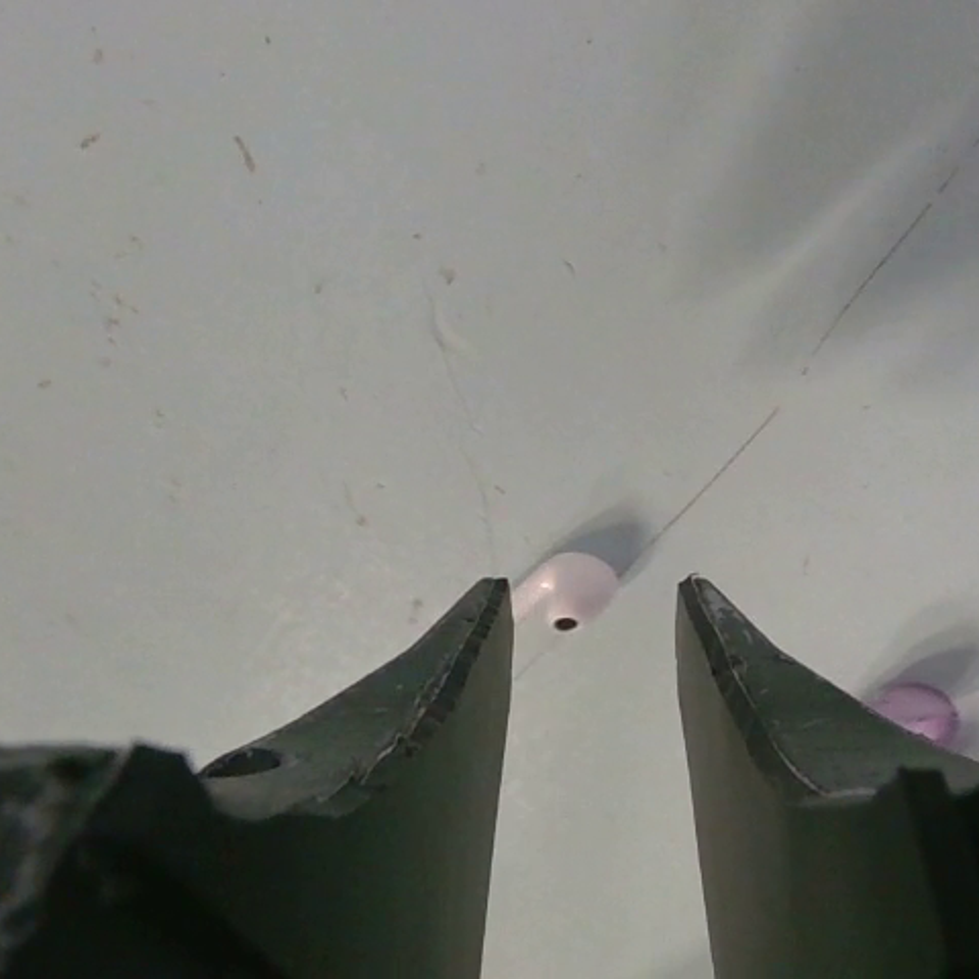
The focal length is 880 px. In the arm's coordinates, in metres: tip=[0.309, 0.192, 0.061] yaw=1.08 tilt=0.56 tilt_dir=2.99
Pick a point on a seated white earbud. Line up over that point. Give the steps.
Seated white earbud: pixel (568, 590)
Spot straight below the gripper: (639, 497)
Error right in the picture ≈ -0.016 m
Error up in the picture ≈ -0.023 m
Picture right, in the arm's axes = (cos(yaw), sin(yaw)) = (cos(1.08), sin(1.08)) = (0.471, 0.882)
Picture up, in the arm's axes = (-sin(yaw), cos(yaw)) = (-0.882, 0.471)
Move = error right · picture right + error up · picture up = -0.016 · (0.471, 0.882) + (-0.023) · (-0.882, 0.471) = (0.013, -0.025) m
Goal = tip + move = (0.309, 0.192) + (0.013, -0.025) = (0.322, 0.167) m
Length of the move = √(0.013² + (-0.025)²) = 0.028 m
Lined up already (within 0.02 m)? 0.028 ≥ 0.02, so no
